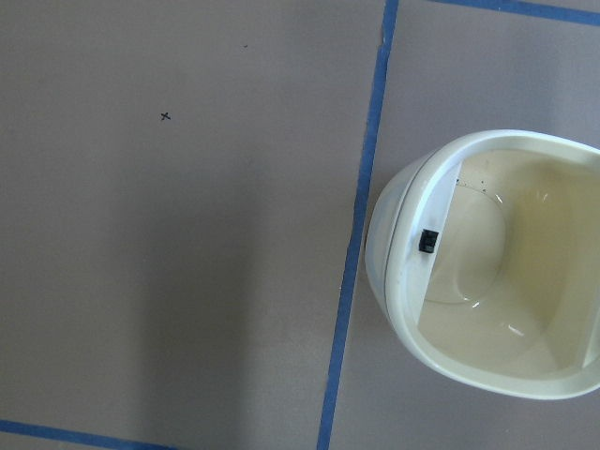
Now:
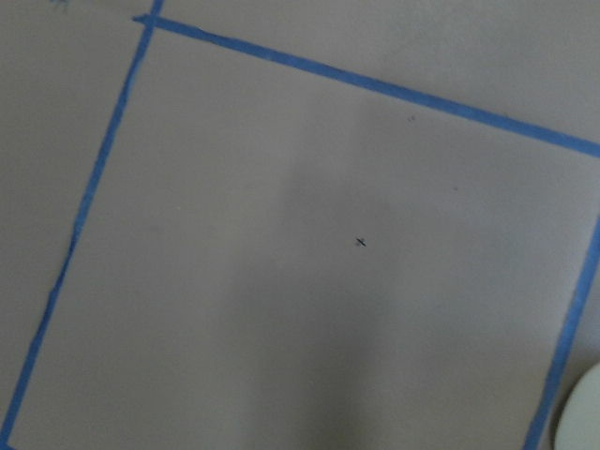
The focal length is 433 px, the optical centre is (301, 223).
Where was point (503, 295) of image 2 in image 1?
[306, 139]
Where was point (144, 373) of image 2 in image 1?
out of view
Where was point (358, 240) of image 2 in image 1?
[163, 115]
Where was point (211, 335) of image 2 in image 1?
[40, 237]
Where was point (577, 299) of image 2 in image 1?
[369, 129]
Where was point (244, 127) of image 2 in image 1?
[25, 21]
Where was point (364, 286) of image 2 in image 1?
[177, 157]
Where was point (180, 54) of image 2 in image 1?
out of view
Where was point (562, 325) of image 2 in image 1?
[361, 156]
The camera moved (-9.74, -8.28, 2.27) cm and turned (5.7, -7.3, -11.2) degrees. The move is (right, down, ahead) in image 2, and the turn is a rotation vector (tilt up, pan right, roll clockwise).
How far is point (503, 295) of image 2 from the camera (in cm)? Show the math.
Match in image 1: (306, 139)
Lens distortion: small
With the camera's turn undone = (306, 139) rotated by (-5.7, 7.3, 11.2) degrees = (373, 190)
Parallax in x = 373 - 503 = -130 px
Pixels from centre = 373 - 301 = 72 px
Depth = (focal length * move right - pixels from centre * move ahead) / parallax = (433 * (-9.74) - 72 * 2.27) / (-130) = (-4217.42 - 163.44) / (-130) = -4380.86 / (-130) = 33.7 cm
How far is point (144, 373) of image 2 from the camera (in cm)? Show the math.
Match in image 1: out of view, so can't triangulate
Depth by eye ~ 36.8 cm
